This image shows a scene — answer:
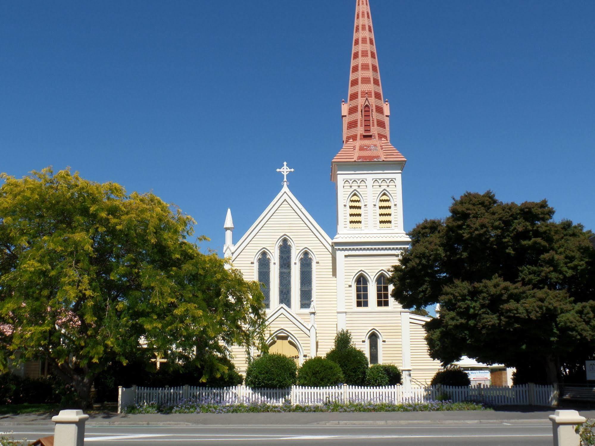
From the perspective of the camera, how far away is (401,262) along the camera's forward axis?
973 inches

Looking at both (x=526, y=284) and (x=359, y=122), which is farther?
(x=359, y=122)

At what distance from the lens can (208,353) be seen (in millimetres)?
21984

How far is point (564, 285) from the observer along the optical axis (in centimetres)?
2220

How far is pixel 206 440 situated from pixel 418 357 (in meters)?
18.9

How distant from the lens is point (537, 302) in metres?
19.7

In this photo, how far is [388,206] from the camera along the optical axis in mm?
33656

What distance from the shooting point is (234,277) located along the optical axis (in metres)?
23.4

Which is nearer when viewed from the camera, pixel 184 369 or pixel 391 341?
pixel 184 369

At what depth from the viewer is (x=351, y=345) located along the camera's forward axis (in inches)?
1184

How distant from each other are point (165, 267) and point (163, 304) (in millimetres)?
2723

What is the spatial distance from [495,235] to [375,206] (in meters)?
12.4

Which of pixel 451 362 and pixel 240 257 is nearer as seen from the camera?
pixel 451 362

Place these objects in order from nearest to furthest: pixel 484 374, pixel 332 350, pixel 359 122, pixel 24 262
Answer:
pixel 24 262
pixel 332 350
pixel 359 122
pixel 484 374

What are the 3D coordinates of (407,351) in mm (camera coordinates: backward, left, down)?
(-30234, -5782, 6785)

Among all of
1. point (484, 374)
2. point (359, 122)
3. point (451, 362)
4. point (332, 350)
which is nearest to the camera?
point (451, 362)

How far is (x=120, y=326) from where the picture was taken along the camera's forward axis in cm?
1997

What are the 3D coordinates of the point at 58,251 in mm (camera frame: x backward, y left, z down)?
(-19328, 8053, 952)

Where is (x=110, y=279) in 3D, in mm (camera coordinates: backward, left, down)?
(-21078, 6860, 2065)

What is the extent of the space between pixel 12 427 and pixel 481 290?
16.5 meters

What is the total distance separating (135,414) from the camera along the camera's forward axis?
21703mm

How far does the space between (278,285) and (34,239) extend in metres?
15.4

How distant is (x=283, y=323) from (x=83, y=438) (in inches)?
868
